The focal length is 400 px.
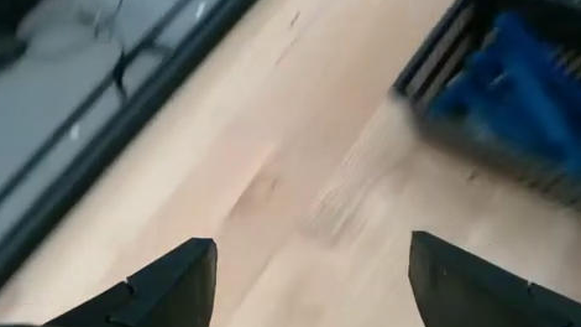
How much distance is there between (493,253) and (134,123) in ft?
0.920

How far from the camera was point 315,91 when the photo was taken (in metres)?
0.317

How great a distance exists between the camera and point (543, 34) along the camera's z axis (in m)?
0.262

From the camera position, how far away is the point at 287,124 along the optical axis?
30.8cm

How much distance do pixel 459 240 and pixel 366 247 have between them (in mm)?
55

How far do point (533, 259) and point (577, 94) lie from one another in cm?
10.4

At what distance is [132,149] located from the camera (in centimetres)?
32.8

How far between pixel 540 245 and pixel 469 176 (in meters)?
0.056

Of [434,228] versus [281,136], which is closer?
[434,228]

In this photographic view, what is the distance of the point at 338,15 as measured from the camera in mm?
349

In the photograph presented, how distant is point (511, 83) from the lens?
25.6 cm

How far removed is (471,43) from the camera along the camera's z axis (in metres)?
0.289

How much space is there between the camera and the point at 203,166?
1.004 ft

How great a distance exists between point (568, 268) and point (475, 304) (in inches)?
7.63

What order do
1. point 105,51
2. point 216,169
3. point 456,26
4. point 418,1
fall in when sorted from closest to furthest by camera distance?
point 456,26 → point 216,169 → point 418,1 → point 105,51

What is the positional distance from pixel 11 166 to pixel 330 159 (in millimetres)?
1686

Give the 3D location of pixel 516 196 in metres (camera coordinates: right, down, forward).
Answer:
(0.138, 0.020, 0.249)

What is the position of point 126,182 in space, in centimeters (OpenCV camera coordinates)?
(-13.1, 1.5, 31.4)

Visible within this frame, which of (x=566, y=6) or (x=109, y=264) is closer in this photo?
(x=566, y=6)

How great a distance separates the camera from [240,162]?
0.301 m

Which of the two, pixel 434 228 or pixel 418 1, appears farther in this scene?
pixel 418 1

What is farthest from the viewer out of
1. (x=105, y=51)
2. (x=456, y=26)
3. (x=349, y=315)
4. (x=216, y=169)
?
(x=105, y=51)

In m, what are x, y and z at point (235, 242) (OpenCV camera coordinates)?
(-0.038, 0.054, 0.272)
